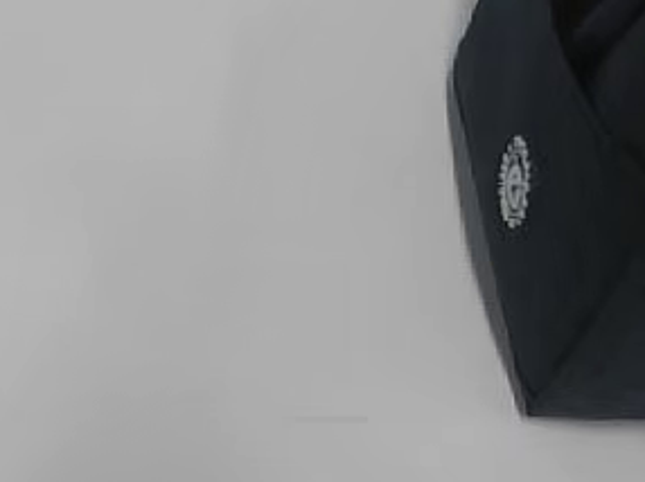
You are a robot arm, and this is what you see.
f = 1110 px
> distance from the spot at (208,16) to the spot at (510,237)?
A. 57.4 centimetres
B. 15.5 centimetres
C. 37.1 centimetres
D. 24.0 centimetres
D
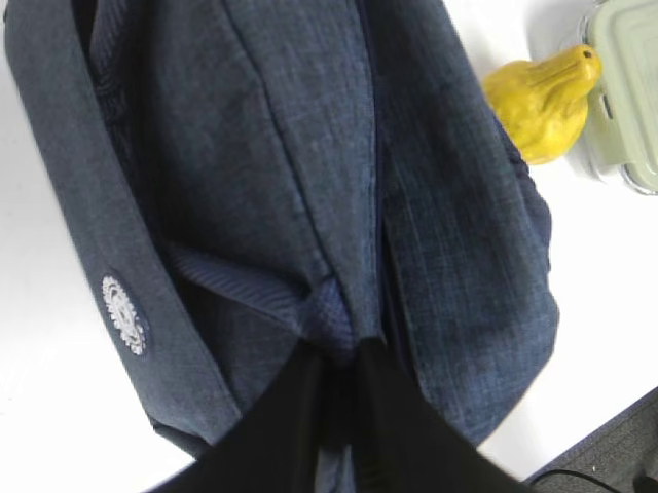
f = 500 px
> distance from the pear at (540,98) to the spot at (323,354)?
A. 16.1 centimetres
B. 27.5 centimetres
B
